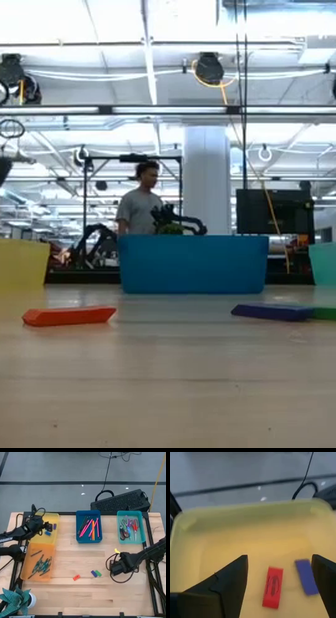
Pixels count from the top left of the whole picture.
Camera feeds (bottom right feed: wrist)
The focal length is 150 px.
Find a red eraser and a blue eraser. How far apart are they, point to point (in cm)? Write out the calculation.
Red eraser: pixel (274, 587), depth ≈ 19.1 cm
Blue eraser: pixel (305, 576), depth ≈ 20.2 cm
Offset in the image plane ≈ 4.4 cm
Depth offset = 20.2 − 19.1 = 1.1 cm
Distance = √(offset in the image plane² + depth offset²) = √(4.4² + 1.1²) = 4.5 cm
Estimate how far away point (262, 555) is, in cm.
22.0
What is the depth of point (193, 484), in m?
1.561
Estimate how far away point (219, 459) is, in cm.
184.1
